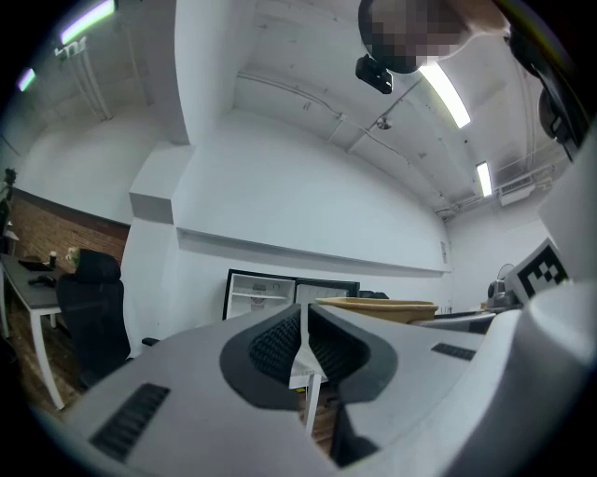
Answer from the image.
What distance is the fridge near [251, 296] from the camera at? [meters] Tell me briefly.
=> From the viewpoint of this photo, the fridge near [251, 296] is 0.797 m away.
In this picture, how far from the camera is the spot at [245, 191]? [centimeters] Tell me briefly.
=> The distance from the camera to the spot at [245, 191] is 114.8 cm.
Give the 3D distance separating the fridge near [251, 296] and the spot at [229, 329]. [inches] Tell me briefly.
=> As the crow flies, the fridge near [251, 296] to the spot at [229, 329] is 33.0 in.
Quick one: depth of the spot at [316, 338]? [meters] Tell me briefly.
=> Seen from the camera, the spot at [316, 338] lies at a depth of 0.091 m.
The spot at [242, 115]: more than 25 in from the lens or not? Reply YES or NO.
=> YES
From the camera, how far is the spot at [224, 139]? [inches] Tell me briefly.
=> The distance from the camera to the spot at [224, 139] is 46.2 in.
